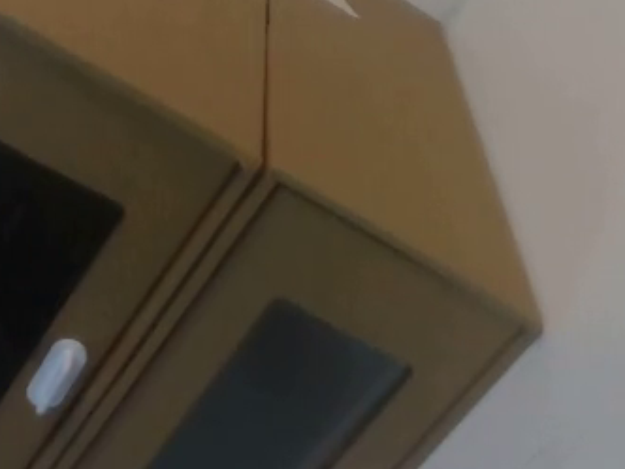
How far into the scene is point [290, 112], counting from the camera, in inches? 20 inches.
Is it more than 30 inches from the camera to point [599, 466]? No.
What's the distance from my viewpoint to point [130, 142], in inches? 18 inches.
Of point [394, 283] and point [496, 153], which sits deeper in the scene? Point [496, 153].
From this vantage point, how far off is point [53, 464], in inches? 21 inches.
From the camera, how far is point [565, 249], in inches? 20 inches.
